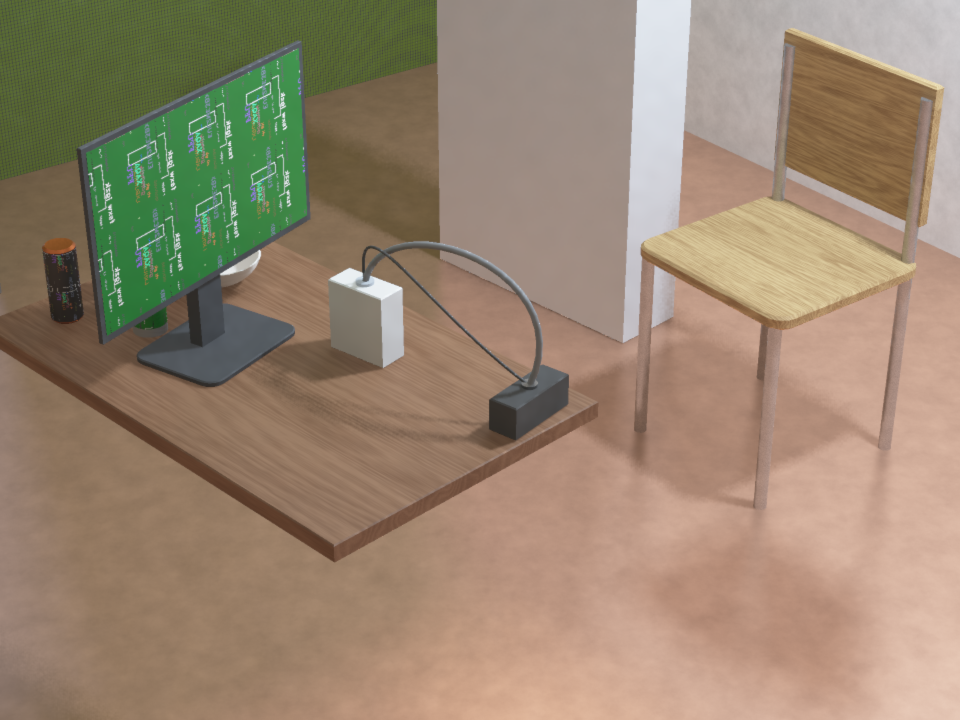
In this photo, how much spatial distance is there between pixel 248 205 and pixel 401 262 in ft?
6.478

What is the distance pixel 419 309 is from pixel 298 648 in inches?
53.24

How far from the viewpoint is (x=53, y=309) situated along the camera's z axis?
3061 millimetres

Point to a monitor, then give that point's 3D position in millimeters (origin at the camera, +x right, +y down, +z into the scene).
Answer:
(198, 214), at (-427, -221, 2869)

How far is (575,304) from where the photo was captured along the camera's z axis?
15.194ft

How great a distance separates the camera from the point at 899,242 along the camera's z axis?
5.036m

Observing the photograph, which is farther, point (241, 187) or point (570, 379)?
point (570, 379)

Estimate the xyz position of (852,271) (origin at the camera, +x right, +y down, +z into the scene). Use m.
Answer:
(0.767, -0.182, 3.889)

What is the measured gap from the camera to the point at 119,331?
109.64 inches

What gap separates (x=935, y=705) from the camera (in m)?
3.411

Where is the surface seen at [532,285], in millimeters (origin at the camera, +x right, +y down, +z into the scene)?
(131, -186, 4722)

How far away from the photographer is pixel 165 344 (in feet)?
9.822

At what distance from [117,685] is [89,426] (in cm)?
92.1

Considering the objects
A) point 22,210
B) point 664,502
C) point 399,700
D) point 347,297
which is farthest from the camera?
point 22,210

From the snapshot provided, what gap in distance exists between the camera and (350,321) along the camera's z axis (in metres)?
2.949

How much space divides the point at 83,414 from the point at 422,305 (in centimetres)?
91.6

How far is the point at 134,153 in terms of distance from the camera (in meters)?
2.705

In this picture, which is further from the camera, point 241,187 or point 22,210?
point 22,210
